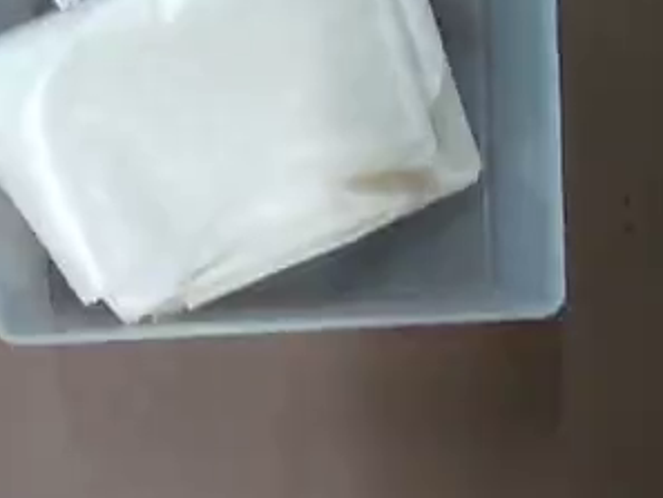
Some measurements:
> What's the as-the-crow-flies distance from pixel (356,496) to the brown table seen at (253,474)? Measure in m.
0.072 metres
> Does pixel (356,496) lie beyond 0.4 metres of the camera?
yes
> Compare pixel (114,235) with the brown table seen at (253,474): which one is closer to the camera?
pixel (114,235)
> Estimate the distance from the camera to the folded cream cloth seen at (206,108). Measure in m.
0.482 metres
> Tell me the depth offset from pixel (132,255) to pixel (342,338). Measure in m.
0.100 metres
